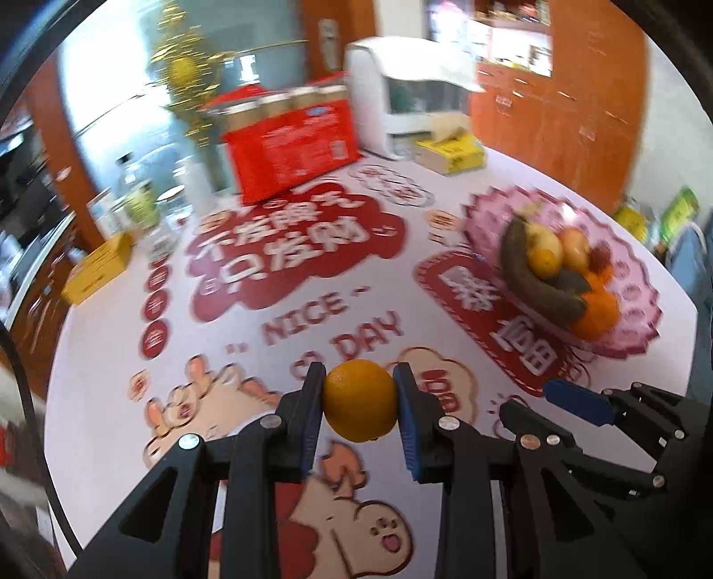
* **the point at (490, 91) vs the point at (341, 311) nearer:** The point at (341, 311)
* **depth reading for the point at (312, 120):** 0.437 m
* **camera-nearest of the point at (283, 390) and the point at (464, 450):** The point at (464, 450)
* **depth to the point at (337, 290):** 0.310 m
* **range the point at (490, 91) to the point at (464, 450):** 2.368 m
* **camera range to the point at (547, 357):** 0.224 m
